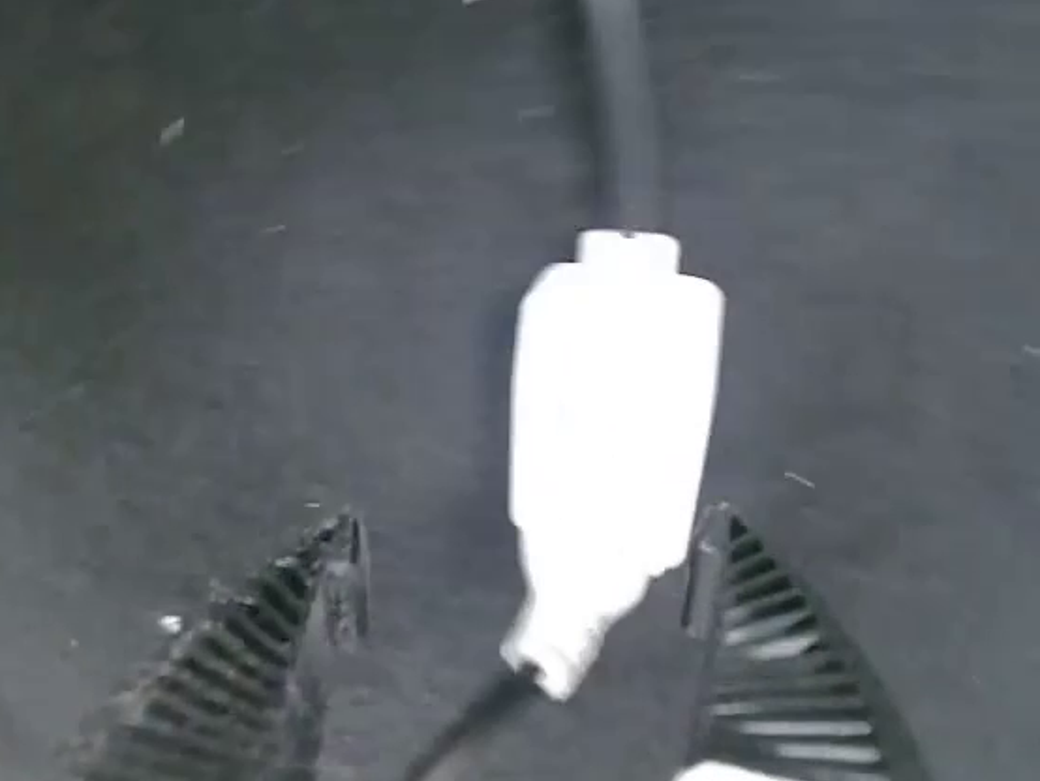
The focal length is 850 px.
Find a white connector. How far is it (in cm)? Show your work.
Location: (609, 457)
Endpoints: (508, 457), (701, 476)
Apparent size = √((701 - 508)² + (476 - 457)²) = 194 px
Physical size ≈ 3.4 cm
Depth = focal length · physical size / apparent size = 850 · 3.4 / 194 = 14.9 cm
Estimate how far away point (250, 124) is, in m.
0.145
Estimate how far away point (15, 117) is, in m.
0.148
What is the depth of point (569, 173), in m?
0.144
